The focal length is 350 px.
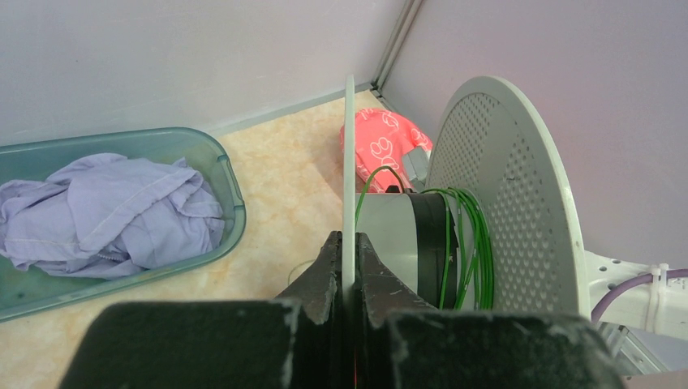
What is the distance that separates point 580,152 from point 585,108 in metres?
0.086

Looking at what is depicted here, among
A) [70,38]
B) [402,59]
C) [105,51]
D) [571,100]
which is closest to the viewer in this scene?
[70,38]

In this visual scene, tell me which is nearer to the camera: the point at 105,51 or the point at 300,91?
the point at 105,51

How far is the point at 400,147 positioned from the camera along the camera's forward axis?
641 millimetres

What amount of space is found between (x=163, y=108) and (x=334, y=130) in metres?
0.351

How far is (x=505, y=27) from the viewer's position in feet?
2.215

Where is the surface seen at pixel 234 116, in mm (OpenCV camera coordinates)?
(-244, -165, 736)

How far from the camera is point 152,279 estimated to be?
1.505 ft

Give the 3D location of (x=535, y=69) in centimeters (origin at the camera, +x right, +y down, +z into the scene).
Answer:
(35.7, -24.0, 66.6)

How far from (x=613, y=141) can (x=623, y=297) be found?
40.6 cm

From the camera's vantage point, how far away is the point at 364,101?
89.5cm

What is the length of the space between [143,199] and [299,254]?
0.258 meters

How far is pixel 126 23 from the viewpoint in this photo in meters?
0.466

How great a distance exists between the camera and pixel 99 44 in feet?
1.530

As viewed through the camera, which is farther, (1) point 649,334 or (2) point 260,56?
(2) point 260,56

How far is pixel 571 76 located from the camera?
62.6 cm

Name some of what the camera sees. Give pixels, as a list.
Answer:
- cables [462, 243]

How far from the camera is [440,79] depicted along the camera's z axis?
831mm
